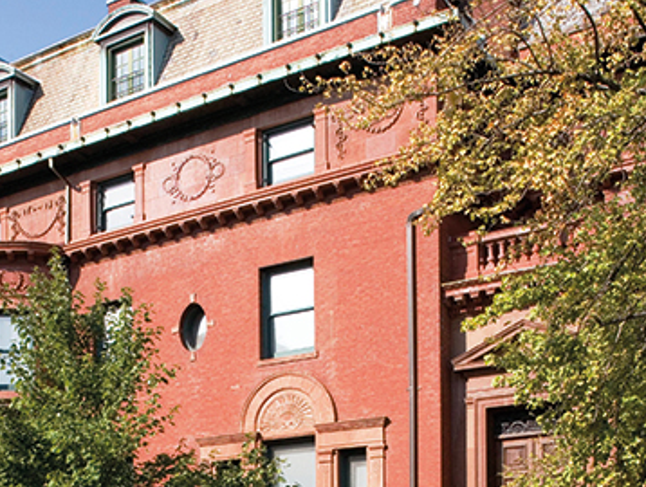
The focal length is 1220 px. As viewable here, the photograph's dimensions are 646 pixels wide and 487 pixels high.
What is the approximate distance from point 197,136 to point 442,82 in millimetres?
12800

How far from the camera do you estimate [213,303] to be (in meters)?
24.1

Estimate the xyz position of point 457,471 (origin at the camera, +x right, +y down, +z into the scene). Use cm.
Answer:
(231, 392, 2089)

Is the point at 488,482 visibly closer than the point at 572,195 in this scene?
No

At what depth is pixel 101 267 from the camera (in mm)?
26110

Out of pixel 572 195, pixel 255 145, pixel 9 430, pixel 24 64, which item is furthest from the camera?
pixel 24 64

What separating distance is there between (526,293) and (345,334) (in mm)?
7720

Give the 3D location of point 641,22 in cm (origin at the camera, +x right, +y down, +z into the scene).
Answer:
(301, -209, 1179)

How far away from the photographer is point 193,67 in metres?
26.6

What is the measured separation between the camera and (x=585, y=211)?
46.5 feet

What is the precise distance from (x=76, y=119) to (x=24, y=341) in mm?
11524

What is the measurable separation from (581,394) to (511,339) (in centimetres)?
184

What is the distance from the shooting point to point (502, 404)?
804 inches

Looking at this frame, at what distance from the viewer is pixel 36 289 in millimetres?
16605

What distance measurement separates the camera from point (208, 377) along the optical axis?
78.4 ft

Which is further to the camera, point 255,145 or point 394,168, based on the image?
point 255,145

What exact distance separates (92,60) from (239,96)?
6.47 m

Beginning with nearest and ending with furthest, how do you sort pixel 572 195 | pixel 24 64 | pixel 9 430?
pixel 572 195, pixel 9 430, pixel 24 64

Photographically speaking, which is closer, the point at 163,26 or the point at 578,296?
the point at 578,296

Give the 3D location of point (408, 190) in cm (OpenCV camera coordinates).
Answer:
(152, -94, 2187)

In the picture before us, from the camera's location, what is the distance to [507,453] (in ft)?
68.4

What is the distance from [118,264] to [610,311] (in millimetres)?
14925

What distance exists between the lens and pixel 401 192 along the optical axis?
72.0ft
